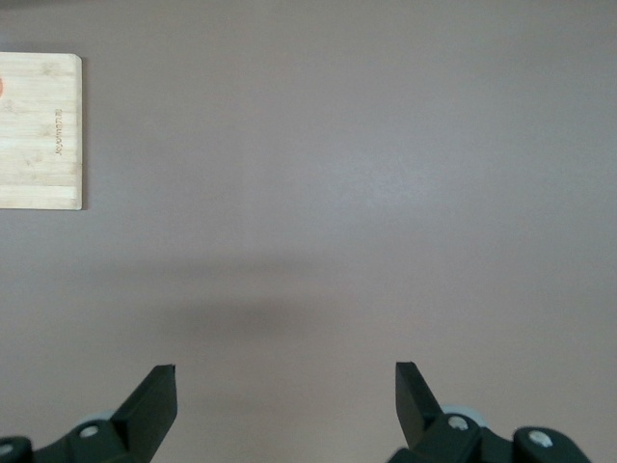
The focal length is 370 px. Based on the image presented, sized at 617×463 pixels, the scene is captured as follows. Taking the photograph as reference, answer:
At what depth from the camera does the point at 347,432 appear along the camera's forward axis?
0.595 metres

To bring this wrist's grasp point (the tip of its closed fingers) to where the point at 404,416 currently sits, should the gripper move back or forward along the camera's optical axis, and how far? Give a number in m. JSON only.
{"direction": "back", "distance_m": 0.032}

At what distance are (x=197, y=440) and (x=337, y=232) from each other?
40.6 cm

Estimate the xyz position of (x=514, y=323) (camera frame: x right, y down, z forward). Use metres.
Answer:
(0.319, 0.142, 0.580)

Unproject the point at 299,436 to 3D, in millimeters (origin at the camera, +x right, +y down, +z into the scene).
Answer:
(-19, 327, 597)

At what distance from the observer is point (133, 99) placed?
574 millimetres

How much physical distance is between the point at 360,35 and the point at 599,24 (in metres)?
0.356

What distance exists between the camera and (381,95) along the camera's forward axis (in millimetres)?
567

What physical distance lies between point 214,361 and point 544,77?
26.47 inches

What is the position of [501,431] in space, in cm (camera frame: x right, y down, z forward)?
(30.4, 31.7, 58.9)

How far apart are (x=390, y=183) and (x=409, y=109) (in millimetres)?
116

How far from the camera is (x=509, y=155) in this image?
0.567 metres

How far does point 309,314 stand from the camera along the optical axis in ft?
1.923

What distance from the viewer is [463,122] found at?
566 mm

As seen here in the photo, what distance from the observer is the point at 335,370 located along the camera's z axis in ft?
1.936

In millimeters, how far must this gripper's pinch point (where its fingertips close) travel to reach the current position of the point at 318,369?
455

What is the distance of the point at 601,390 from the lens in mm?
582

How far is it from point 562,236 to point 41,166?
31.89 inches

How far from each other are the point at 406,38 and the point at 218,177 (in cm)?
35.6

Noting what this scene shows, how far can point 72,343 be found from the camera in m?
0.595

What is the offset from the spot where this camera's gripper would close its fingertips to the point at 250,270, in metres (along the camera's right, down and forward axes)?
(-0.084, -0.001, 0.420)

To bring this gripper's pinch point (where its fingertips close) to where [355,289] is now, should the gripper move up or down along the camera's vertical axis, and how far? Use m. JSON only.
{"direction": "down", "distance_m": 0.029}
